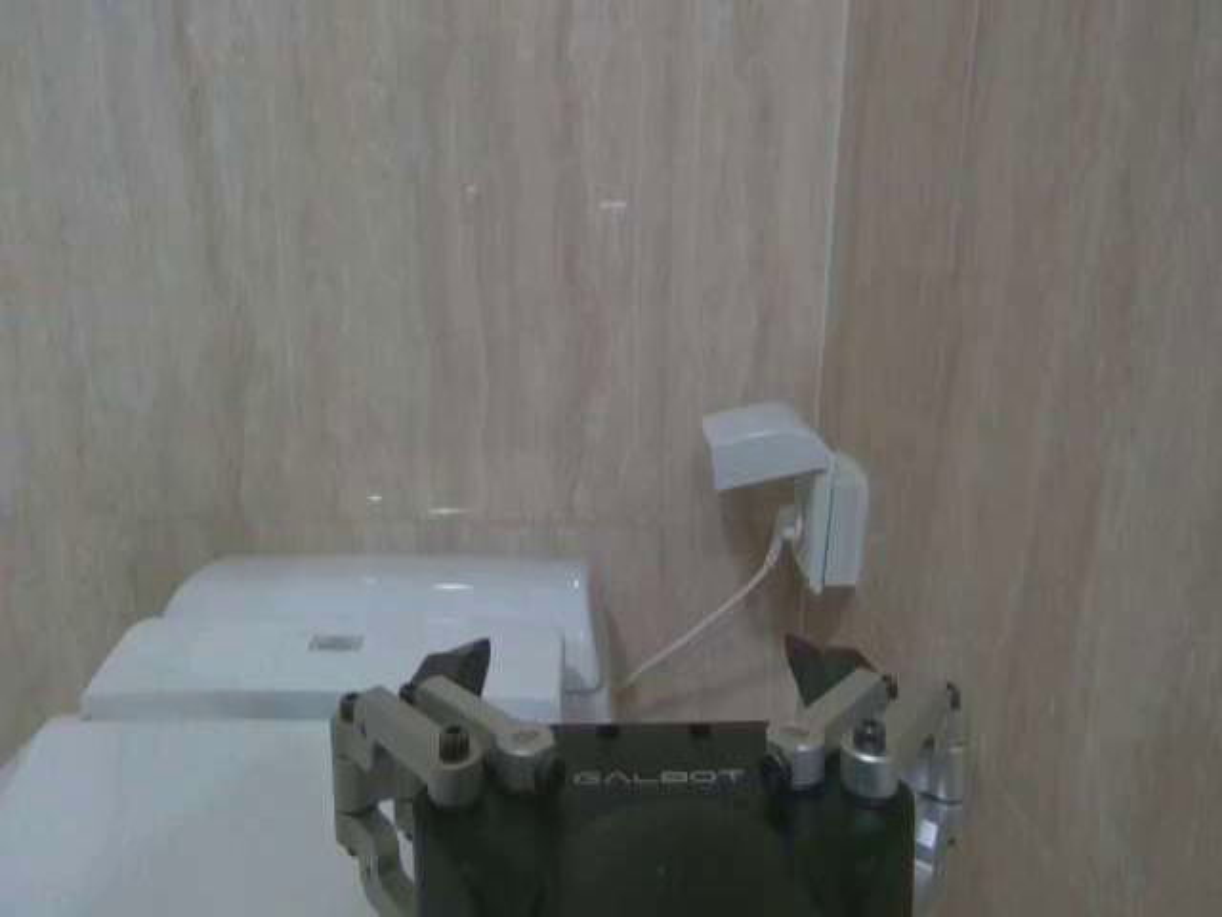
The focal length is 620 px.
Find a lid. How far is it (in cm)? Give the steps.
Position in the image: (176, 667)
Edges: (104, 664), (560, 668)
Size in pixels = √((560 - 104)² + (668 - 664)²) = 456 px
Physical size ≈ 37.0 cm
Depth = focal length · physical size / size in pixels = 620 · 37.0 / 456 = 50.3 cm
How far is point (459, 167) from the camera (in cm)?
68.7
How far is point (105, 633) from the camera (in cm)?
77.8
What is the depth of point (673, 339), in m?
0.728
